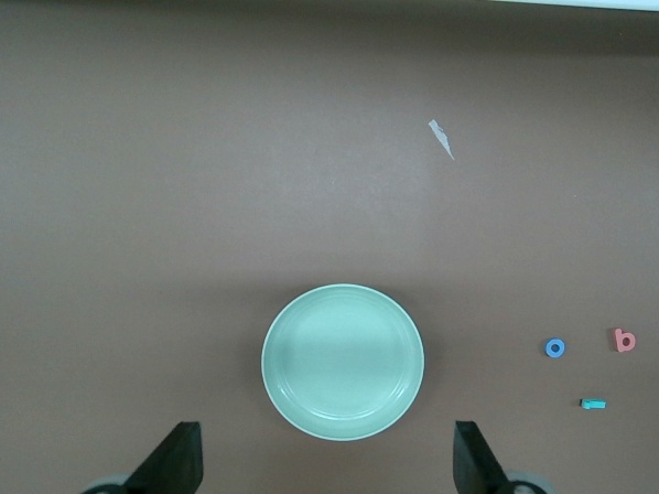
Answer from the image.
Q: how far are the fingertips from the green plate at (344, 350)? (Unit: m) 0.383
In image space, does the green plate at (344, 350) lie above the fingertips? yes
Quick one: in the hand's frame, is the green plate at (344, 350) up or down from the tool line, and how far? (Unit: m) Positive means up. -0.074
